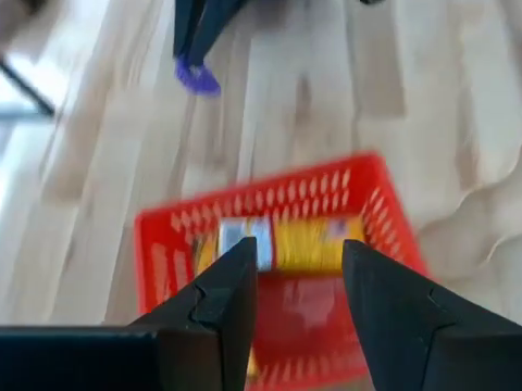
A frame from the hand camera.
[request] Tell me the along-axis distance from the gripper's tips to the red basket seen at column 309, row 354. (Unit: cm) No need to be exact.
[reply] approximately 8 cm
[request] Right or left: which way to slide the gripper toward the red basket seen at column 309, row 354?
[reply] right
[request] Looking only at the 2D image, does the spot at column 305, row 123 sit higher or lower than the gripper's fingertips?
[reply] higher
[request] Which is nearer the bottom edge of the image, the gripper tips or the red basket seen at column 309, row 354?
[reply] the red basket seen at column 309, row 354
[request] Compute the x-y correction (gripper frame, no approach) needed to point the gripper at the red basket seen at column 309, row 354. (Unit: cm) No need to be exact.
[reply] 2 cm right, 11 cm down
